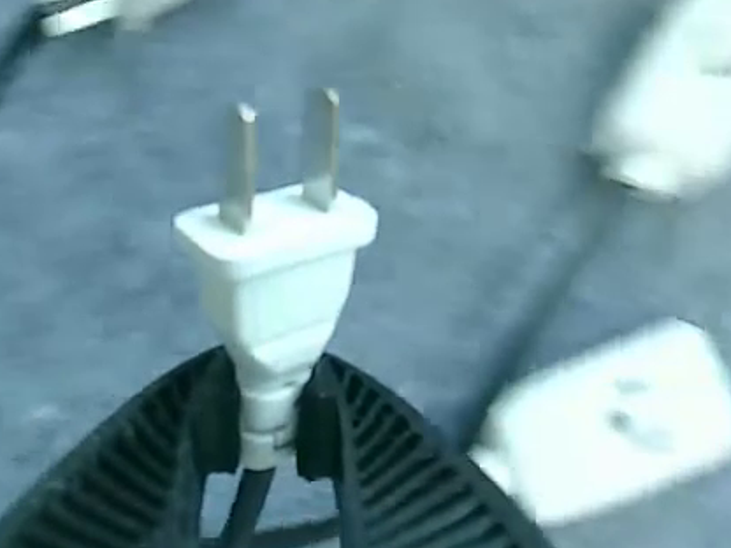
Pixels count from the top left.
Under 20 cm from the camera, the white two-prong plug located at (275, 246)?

Yep.

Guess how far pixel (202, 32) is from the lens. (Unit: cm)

Estimated at 18.9 cm.

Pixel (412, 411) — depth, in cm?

That's 11.1 cm.

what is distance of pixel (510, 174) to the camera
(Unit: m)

0.190 m or so.

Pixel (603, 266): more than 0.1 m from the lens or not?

Yep.

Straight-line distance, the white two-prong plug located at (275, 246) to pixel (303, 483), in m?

roughly 0.091 m

